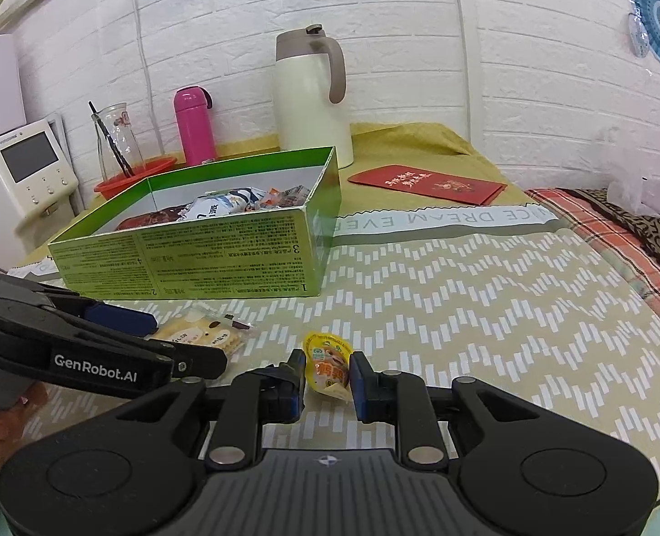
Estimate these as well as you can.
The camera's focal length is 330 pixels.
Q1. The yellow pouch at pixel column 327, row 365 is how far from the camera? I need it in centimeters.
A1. Close to 14.6 centimeters.

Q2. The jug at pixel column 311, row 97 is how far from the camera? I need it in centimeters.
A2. Close to 50.6 centimeters.

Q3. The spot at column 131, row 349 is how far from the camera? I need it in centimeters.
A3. Close to 11.9 centimeters.

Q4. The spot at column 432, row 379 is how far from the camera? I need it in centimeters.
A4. Close to 16.9 centimeters.

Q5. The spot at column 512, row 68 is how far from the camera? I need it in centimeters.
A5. Close to 54.1 centimeters.

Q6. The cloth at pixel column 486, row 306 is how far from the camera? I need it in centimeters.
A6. Close to 21.3 centimeters.

